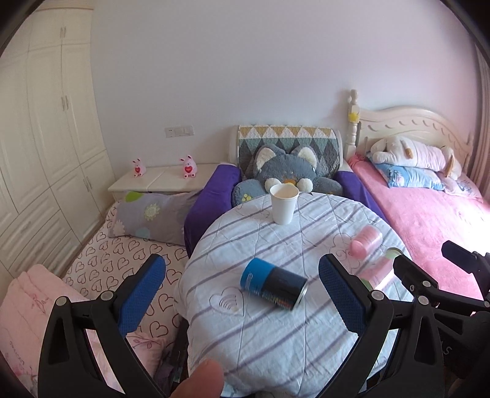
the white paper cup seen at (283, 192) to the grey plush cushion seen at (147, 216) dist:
36.4 inches
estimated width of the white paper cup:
2.4 inches
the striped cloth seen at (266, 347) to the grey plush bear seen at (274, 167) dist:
36.9 inches
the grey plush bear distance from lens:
41.6 inches
